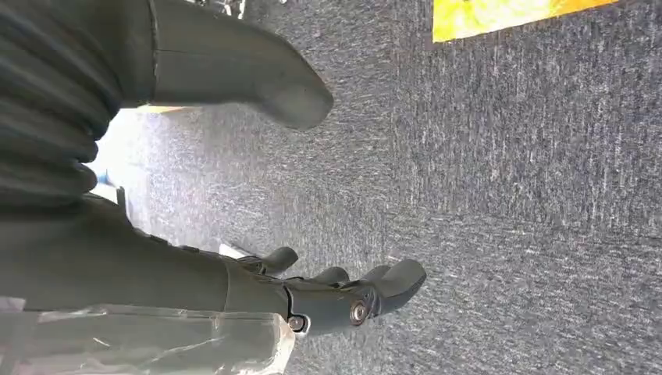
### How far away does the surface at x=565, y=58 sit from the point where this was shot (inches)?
19.1 in

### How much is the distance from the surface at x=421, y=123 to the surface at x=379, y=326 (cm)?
50.2 cm

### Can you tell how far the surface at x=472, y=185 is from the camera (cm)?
61.3 cm

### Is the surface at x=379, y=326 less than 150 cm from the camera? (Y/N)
Y

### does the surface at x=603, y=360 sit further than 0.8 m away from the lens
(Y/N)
N

